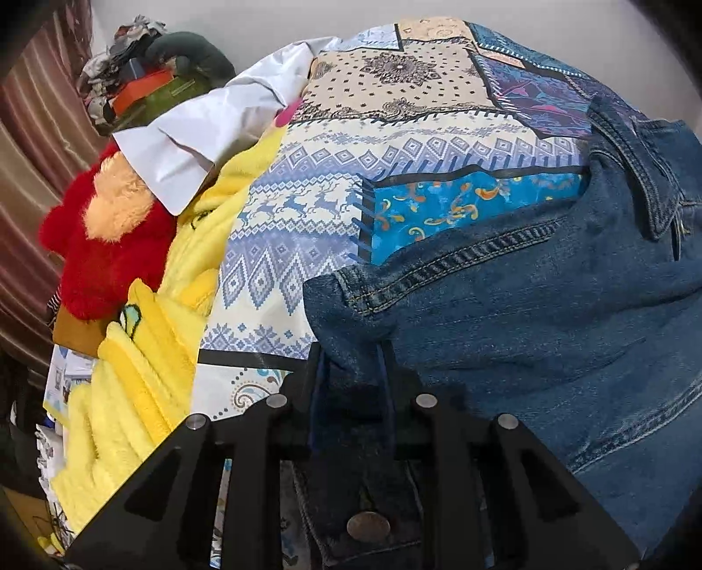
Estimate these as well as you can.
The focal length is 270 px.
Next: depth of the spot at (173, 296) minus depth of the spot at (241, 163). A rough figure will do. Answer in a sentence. That's about -8 centimetres.
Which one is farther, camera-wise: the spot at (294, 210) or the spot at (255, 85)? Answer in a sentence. The spot at (255, 85), it's more distant.
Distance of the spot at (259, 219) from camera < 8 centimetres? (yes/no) No
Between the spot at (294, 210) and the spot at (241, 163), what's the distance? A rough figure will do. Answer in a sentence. It comes to 12 centimetres.
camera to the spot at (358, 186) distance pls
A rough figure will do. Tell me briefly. Around 16 centimetres.
